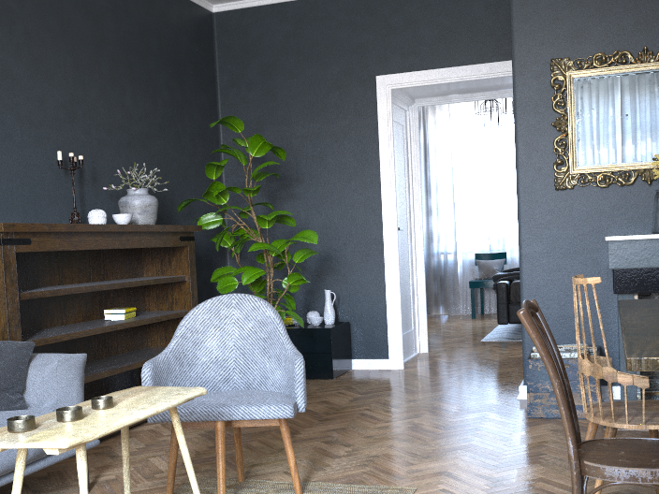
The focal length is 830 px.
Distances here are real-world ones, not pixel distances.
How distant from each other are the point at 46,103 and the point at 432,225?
692cm

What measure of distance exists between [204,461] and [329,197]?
3.14 metres

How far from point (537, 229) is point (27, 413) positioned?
10.3 ft

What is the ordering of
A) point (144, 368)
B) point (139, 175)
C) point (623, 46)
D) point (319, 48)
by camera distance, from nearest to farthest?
point (144, 368) < point (623, 46) < point (139, 175) < point (319, 48)

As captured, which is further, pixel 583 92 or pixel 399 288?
pixel 399 288

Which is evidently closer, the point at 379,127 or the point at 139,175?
the point at 139,175

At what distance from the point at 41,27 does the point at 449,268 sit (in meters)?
7.12

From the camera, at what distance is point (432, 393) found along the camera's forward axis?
536 cm

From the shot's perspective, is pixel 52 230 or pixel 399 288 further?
pixel 399 288

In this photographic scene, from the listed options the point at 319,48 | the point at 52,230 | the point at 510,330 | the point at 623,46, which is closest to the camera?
the point at 52,230

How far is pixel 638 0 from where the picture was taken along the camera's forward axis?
4.83 m

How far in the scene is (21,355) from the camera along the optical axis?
3.34 m

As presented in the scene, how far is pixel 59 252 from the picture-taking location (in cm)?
475

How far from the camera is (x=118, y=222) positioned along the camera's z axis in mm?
4841

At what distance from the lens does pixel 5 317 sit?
148 inches

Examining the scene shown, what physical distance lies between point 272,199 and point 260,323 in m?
3.39

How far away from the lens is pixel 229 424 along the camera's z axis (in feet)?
10.8

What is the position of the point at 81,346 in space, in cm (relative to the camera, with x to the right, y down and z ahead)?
(-147, 59, 490)

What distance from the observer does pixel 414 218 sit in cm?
732

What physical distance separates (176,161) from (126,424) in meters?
4.13

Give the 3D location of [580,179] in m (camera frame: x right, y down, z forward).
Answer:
(1.49, -0.40, 4.94)

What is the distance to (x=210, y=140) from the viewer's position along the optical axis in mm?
6750

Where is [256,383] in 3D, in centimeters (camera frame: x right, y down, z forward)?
(-31, 57, 347)
